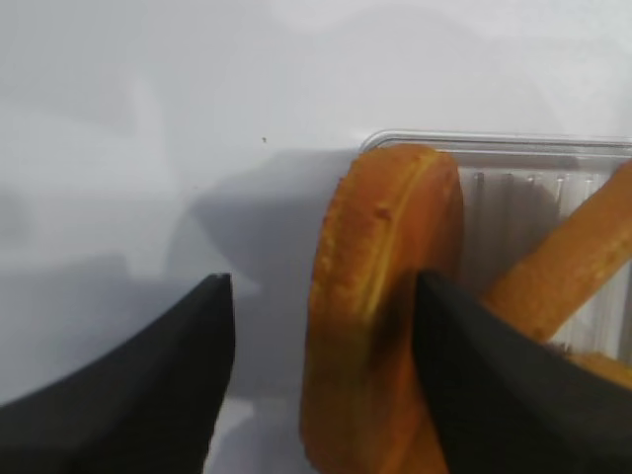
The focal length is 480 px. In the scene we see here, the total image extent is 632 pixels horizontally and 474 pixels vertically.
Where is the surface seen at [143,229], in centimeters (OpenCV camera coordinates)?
(-7.0, 0.6, 19.5)

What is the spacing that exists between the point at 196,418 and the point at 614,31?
0.190 metres

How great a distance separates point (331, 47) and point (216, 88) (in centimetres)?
4.6

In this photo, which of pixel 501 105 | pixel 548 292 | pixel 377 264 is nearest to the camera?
pixel 377 264

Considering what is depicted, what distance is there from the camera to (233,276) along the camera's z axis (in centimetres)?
19.7

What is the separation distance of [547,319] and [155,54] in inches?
6.29

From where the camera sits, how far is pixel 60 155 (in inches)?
7.53

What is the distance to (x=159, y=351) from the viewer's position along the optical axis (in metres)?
0.082

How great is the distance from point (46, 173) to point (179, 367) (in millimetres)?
144

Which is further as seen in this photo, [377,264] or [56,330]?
[56,330]

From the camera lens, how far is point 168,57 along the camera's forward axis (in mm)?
184

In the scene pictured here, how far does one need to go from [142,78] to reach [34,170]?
57mm

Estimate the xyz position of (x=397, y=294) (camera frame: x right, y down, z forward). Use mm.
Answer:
(18, 18, 112)

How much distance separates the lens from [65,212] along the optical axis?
0.640ft

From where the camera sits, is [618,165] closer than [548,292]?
No

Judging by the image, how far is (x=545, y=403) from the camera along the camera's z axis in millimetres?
63

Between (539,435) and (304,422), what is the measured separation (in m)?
0.064

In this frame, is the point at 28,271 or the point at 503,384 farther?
the point at 28,271

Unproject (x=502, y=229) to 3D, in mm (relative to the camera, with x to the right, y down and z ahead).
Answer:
(72, 6, 188)

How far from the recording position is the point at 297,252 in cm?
19.5

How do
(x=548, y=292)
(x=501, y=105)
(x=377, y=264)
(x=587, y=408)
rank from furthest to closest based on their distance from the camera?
1. (x=501, y=105)
2. (x=548, y=292)
3. (x=377, y=264)
4. (x=587, y=408)

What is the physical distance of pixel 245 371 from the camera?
204mm

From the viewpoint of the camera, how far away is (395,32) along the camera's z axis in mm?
181
